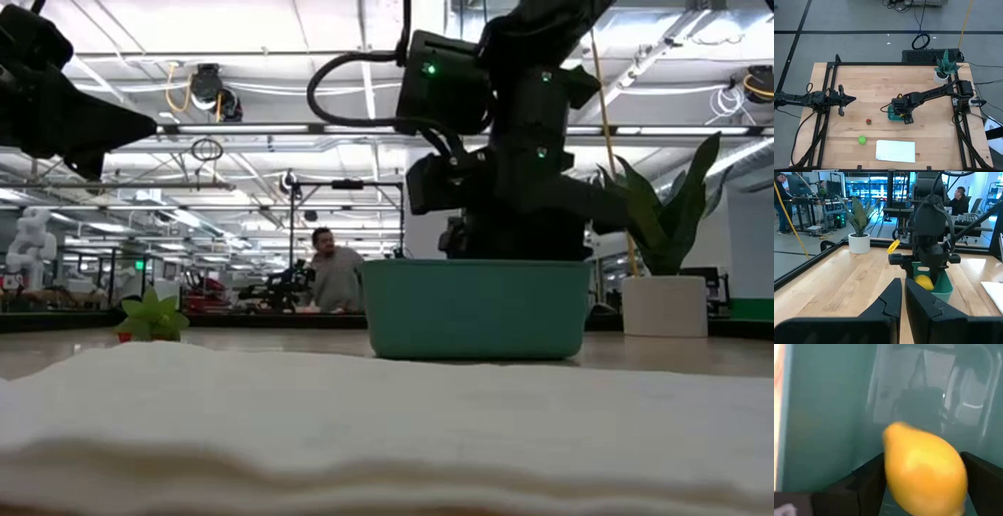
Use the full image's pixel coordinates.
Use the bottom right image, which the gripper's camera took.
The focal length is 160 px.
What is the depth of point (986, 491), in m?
0.075
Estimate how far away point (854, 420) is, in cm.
10.6
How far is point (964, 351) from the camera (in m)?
0.108
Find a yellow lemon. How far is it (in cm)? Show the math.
Location: (925, 474)
Opposite edges: (885, 470), (965, 470)
Size in pixels = 965 − 885 = 80 px
Real size ≈ 4.4 cm
Depth = focal length × real size / size in pixels = 160 × 4.4 / 80 = 8.8 cm
